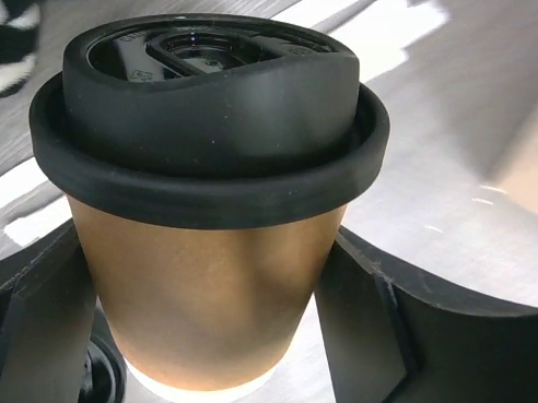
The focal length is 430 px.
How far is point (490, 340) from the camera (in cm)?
5.3
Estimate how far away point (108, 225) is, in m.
0.087
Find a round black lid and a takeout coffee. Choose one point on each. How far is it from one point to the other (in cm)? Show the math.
Round black lid: at (186, 121), depth ≈ 7.6 cm
Takeout coffee: at (210, 143), depth ≈ 7.7 cm
Offset across the image ≈ 0.6 cm
Depth offset = 7.7 - 7.6 = 0.1 cm
Straight-line distance = √(offset across the image² + depth offset²) = √(0.6² + 0.1²) = 0.6 cm
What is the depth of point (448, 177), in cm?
26.1
